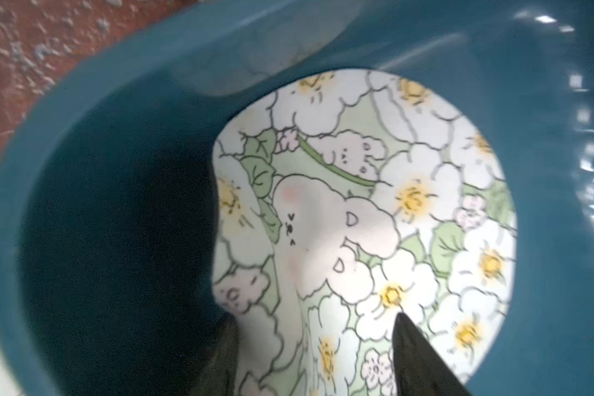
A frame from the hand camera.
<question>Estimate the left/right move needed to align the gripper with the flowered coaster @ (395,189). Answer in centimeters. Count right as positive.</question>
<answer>3.9</answer>
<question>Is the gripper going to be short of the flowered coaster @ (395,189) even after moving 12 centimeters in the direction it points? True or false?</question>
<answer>false</answer>
